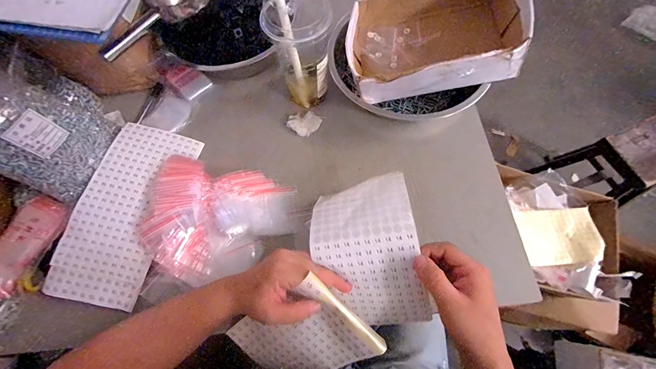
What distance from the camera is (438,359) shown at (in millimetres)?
514

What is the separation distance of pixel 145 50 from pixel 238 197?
301 mm

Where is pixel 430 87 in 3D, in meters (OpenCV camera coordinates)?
(0.144, -0.137, 0.405)

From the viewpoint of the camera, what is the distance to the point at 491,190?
1.372 ft

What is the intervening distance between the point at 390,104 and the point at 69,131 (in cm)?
45.7

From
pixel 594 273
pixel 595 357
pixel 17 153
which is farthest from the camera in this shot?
pixel 594 273

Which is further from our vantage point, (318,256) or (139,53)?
(139,53)

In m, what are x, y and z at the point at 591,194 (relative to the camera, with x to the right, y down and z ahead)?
(0.616, 0.023, 0.673)

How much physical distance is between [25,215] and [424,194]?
0.57 m

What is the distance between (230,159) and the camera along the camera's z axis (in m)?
0.47

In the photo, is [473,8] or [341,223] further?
[473,8]

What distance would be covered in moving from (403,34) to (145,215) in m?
0.48

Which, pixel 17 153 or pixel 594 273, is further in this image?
pixel 594 273

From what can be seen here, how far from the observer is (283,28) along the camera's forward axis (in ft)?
1.28

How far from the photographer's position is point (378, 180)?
0.39m

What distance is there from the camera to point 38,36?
1.202 ft

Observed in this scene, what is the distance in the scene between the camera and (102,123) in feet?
1.45

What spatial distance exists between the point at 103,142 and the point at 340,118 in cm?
36.6

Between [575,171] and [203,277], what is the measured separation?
1.47 metres

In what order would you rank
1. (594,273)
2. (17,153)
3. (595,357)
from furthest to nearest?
(594,273) → (595,357) → (17,153)

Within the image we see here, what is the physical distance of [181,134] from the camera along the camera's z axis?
1.585ft

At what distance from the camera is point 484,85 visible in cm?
40.7

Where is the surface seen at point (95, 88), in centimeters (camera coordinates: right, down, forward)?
(-39.1, -16.2, 48.3)
